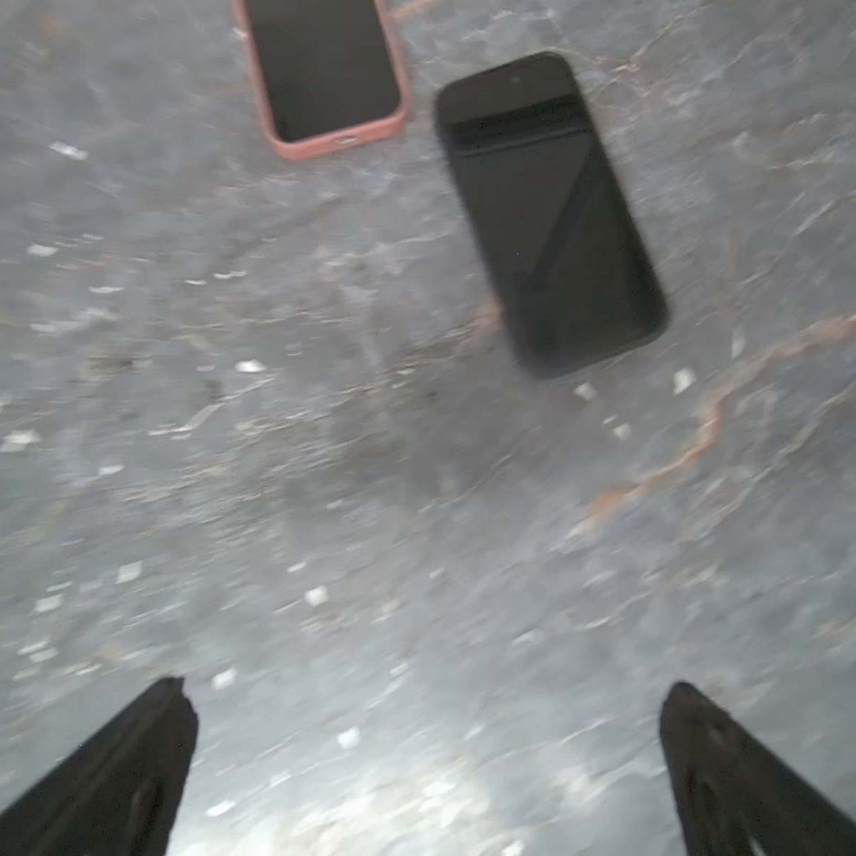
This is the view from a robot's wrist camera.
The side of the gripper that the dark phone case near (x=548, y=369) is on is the right.
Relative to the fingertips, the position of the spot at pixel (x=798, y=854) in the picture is lower.
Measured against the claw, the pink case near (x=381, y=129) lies left.
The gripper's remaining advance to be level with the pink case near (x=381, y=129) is 8.6 inches.
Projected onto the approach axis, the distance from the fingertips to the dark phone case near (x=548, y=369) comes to 6.1 inches.
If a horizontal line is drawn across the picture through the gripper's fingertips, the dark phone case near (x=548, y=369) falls above it.
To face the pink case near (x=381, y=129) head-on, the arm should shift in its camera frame up.
